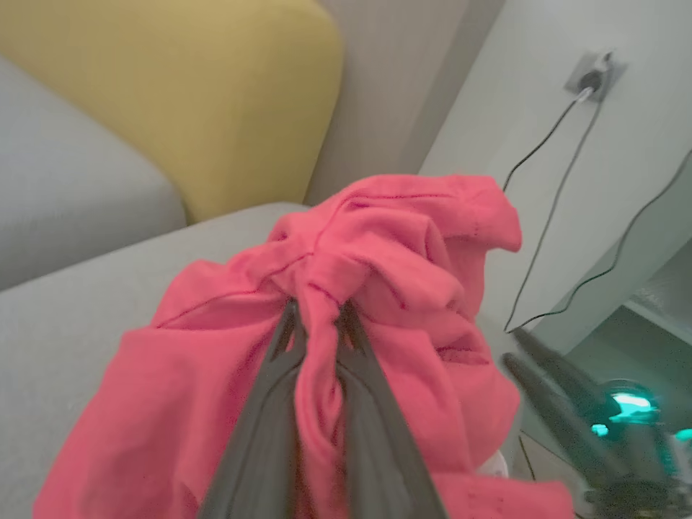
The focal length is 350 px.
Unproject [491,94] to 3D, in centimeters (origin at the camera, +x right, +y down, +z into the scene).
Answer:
(32.2, -36.8, 81.9)

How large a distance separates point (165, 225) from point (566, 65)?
2.749 feet

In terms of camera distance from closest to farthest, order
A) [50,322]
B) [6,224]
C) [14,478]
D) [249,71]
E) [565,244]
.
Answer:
[14,478] < [50,322] < [6,224] < [249,71] < [565,244]

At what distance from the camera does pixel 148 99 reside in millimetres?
678

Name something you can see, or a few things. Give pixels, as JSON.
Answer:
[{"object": "garment", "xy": [361, 288]}]

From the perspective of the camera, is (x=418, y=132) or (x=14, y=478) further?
(x=418, y=132)

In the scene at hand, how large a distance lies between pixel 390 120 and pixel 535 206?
0.384m

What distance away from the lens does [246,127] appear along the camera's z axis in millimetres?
617

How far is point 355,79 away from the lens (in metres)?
0.806

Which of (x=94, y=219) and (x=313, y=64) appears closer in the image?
(x=94, y=219)

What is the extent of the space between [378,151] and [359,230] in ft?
2.545

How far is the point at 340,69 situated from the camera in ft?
2.445

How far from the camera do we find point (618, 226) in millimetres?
779

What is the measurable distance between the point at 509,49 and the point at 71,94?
100.7 cm

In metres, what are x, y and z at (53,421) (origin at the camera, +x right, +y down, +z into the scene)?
(-0.209, 0.116, 0.224)

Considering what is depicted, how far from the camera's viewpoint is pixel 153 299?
1.153 ft

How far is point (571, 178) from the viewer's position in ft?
2.579

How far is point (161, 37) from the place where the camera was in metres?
0.620
